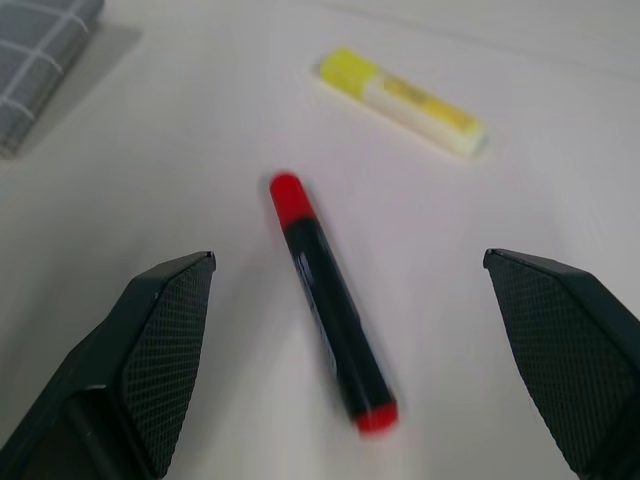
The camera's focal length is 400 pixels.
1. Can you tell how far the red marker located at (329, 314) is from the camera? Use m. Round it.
Depth: 0.17m.
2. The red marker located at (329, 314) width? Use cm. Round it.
About 2cm.
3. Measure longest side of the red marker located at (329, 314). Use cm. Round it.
That's around 13cm.
